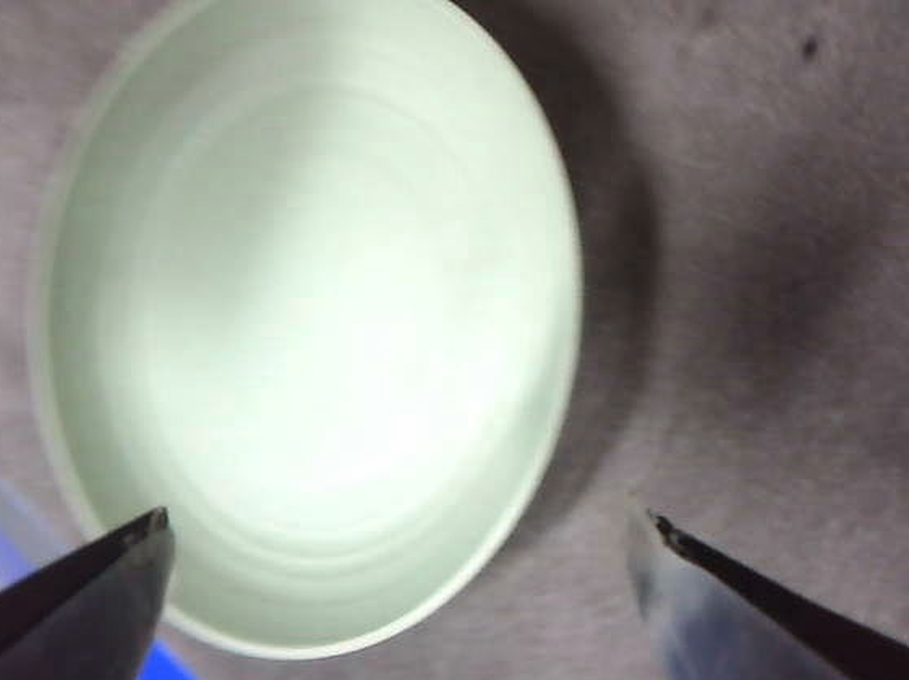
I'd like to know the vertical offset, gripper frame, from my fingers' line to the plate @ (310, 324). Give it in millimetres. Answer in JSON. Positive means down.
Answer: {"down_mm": -8}
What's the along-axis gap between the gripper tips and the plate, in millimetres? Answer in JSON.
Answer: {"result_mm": 103}
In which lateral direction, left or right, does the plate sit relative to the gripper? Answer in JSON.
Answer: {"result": "left"}
